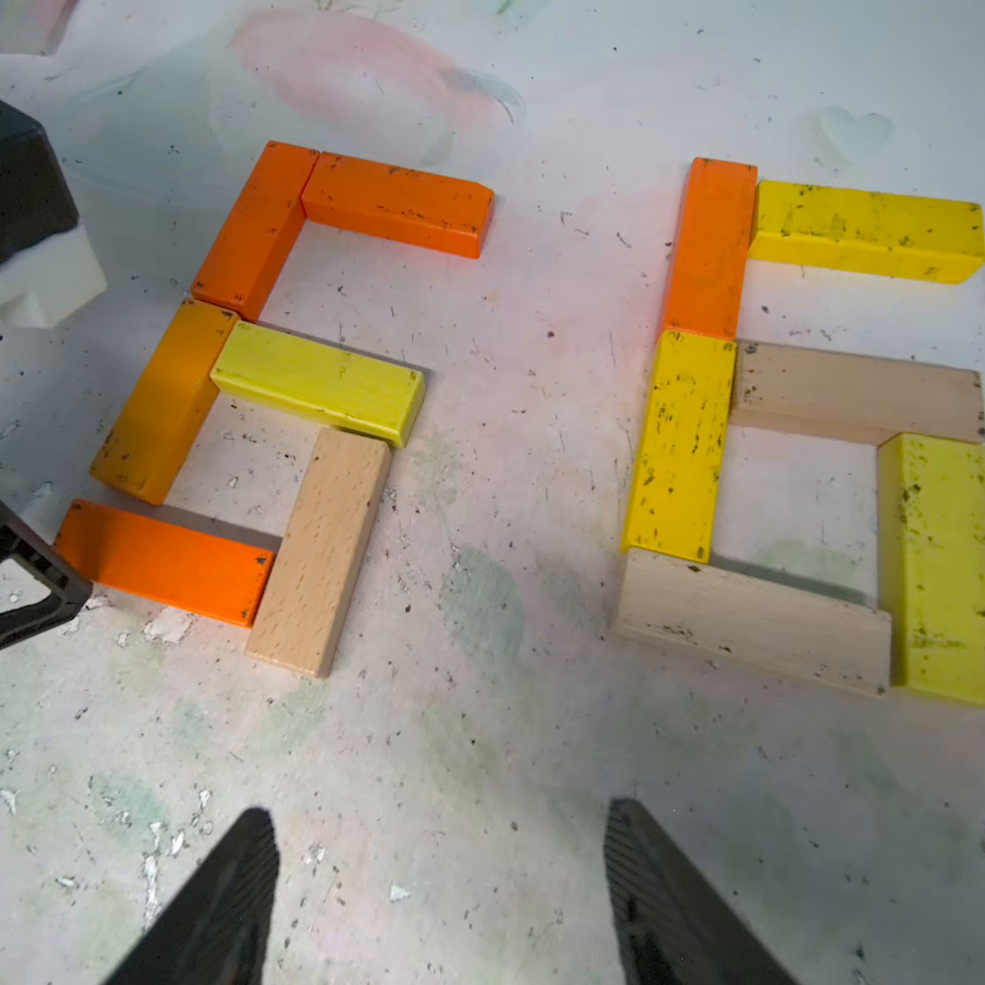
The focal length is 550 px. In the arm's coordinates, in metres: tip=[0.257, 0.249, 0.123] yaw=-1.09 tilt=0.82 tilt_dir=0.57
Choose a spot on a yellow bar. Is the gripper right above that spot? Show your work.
Yellow bar: pixel (350, 391)
Where the gripper would land: (458, 776)
Gap right in the image: about -0.043 m
Gap up in the image: about 0.140 m
Image right, in the arm's axes = (cos(yaw), sin(yaw)) = (cos(-1.09), sin(-1.09)) = (0.462, -0.887)
Image up, in the arm's axes = (-sin(yaw), cos(yaw)) = (0.887, 0.462)
Move = gap right * image right + gap up * image up = -0.043 * (0.462, -0.887) + 0.140 * (0.887, 0.462) = (0.104, 0.103) m
Goal = tip + move = (0.257, 0.249) + (0.104, 0.103) = (0.361, 0.352) m
Distance to move = sqrt(0.104^2 + 0.103^2) = 0.146 m
Lined up (within 0.02 m)? 0.146 >= 0.02, so no
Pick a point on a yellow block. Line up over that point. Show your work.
Yellow block: pixel (914, 237)
Where the gripper would land: (458, 776)
Gap right in the image: about 0.196 m
Gap up in the image: about 0.199 m
Image right, in the arm's axes = (cos(yaw), sin(yaw)) = (cos(-1.09), sin(-1.09)) = (0.462, -0.887)
Image up, in the arm's axes = (-sin(yaw), cos(yaw)) = (0.887, 0.462)
Move = gap right * image right + gap up * image up = 0.196 * (0.462, -0.887) + 0.199 * (0.887, 0.462) = (0.267, -0.082) m
Goal = tip + move = (0.257, 0.249) + (0.267, -0.082) = (0.524, 0.167) m
Distance to move = sqrt(0.267^2 + (-0.082)^2) = 0.279 m
Lined up before the move (within 0.02 m)? 0.279 >= 0.02, so no
